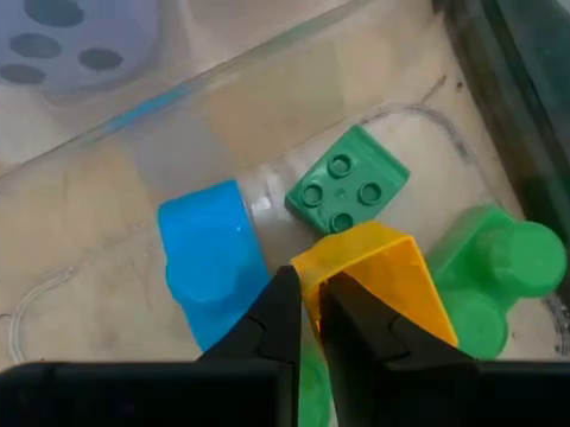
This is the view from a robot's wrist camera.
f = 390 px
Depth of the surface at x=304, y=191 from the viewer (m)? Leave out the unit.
0.159
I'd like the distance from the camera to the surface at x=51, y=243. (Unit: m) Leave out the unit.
0.171
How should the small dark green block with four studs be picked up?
Grip it by two opposite sides.
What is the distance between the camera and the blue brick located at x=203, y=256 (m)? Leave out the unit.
0.122
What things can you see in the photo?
A clear plastic bin holding blue, yellow and green toy blocks, a dark gripper, and a pale purple object with dark round spots outside the bin.
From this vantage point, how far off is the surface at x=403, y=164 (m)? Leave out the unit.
0.178
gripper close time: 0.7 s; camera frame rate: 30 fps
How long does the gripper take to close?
The gripper takes 0.7 s to close.
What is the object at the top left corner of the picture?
It is a pale purple object with dark round spots, lying outside the clear bin.
